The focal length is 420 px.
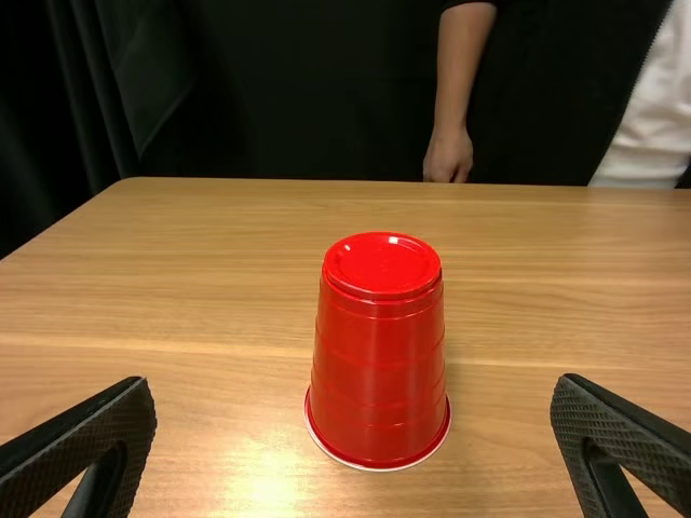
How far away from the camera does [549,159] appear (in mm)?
619

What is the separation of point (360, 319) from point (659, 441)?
157 mm

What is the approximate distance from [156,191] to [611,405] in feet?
2.04

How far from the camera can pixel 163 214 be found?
0.53m

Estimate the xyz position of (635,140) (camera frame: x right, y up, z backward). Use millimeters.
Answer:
(394, 160, -575)

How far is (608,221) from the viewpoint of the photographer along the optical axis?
1.650 ft

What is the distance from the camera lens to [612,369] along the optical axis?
0.30m

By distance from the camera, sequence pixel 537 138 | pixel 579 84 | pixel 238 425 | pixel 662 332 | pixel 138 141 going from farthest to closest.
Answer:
pixel 138 141 > pixel 537 138 > pixel 579 84 > pixel 662 332 > pixel 238 425

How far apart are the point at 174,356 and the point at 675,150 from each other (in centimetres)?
66.6

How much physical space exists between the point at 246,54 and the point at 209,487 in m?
0.56

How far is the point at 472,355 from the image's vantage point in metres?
0.32

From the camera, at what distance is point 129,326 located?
34.9cm

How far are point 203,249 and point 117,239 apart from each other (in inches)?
4.31

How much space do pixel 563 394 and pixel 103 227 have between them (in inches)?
21.25

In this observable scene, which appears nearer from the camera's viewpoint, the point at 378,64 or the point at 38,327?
the point at 38,327

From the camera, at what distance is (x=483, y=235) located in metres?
0.47

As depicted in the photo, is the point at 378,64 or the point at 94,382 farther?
the point at 378,64

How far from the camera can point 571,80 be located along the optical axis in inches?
22.26

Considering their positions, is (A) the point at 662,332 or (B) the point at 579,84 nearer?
(A) the point at 662,332

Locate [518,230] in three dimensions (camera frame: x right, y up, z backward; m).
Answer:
(0.196, 0.031, -0.486)

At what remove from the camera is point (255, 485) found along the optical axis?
23.5cm

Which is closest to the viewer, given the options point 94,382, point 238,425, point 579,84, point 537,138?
point 238,425

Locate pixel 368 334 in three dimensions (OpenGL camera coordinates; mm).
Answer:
(10, -39, -215)
